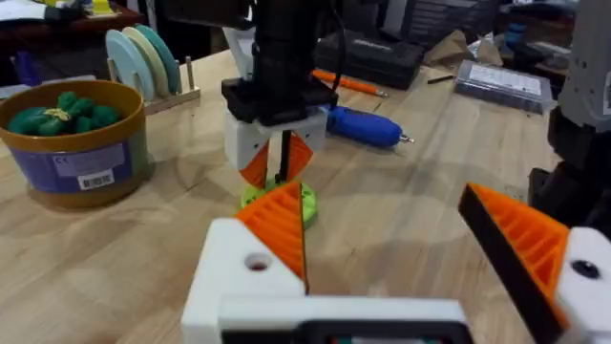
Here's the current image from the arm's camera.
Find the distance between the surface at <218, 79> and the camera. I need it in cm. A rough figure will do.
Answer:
About 71 cm
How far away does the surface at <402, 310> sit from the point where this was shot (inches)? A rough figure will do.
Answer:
About 4 in
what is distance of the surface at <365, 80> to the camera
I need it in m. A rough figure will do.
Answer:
About 0.79 m
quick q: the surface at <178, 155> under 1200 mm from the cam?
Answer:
Yes
